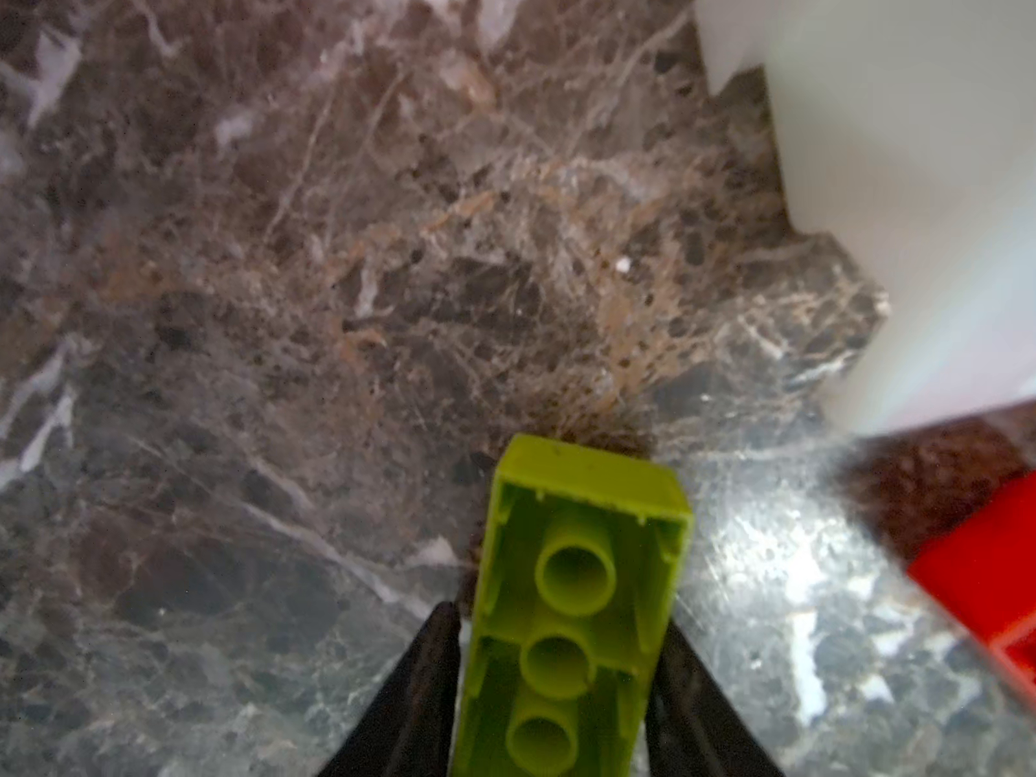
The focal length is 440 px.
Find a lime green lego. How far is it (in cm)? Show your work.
Position in the image: (533, 662)
Edge pixels: (475, 603), (664, 632)
Span in the image = √((664 - 475)² + (632 - 603)²) = 191 px
Real span ≈ 3.3 cm
Distance = focal length × real span / span in the image = 440 × 3.3 / 191 = 7.6 cm
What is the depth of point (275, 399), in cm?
9.8
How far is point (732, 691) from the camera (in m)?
0.097
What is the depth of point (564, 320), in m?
0.088
